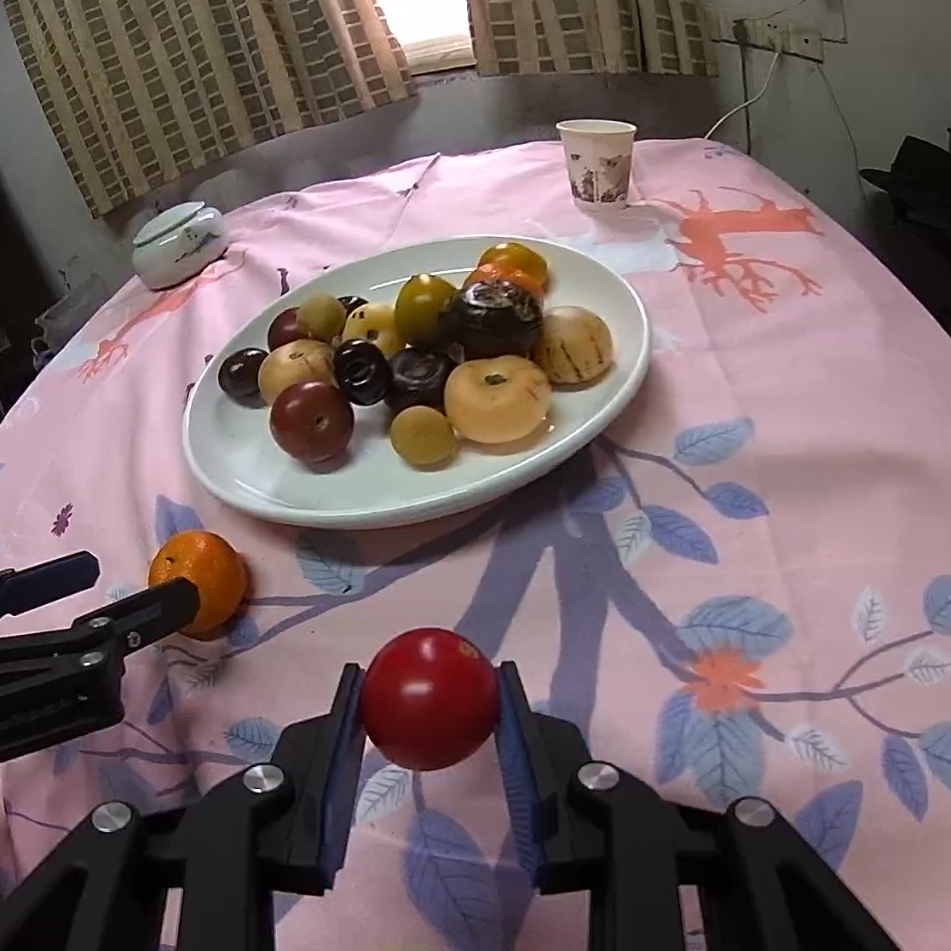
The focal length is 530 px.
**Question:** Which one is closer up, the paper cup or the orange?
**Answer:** the orange

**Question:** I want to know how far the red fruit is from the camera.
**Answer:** 10.3 cm

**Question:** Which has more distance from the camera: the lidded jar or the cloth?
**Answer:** the lidded jar

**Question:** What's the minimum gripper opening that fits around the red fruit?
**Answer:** 3.1 cm

